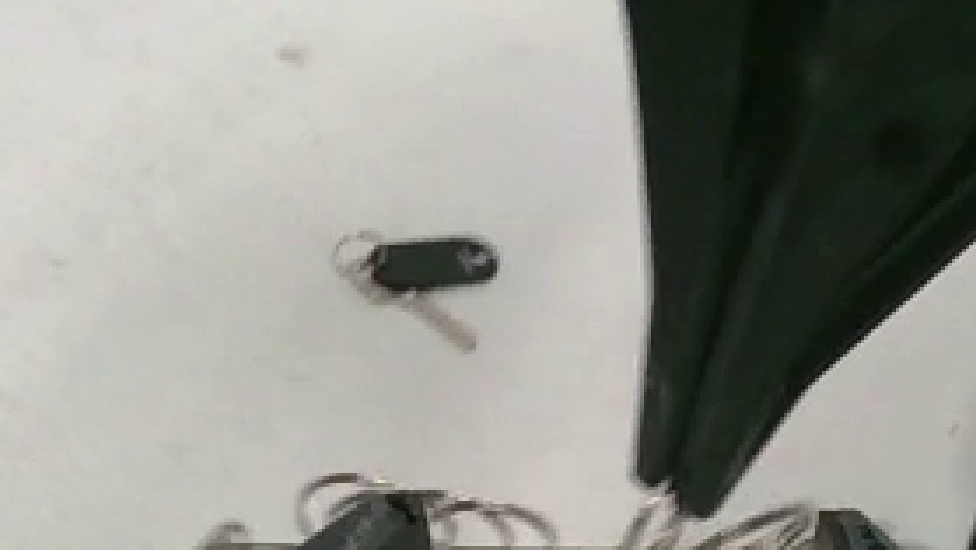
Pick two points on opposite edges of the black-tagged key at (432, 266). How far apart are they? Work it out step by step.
True size ≈ 4.7 cm
Edge pixels: (369, 266), (498, 266)
Size in pixels = 498 − 369 = 129 px
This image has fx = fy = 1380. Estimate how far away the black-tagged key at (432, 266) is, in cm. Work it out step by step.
Depth = focal length × true size ÷ size in pixels = 1380 × 4.7 ÷ 129 = 50.3 cm
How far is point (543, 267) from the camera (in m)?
0.511
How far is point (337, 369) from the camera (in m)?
0.450
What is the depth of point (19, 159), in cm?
46.6
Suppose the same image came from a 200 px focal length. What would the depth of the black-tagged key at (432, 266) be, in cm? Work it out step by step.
Depth = focal length × true size ÷ size in pixels = 200 × 4.7 ÷ 129 = 7.3 cm
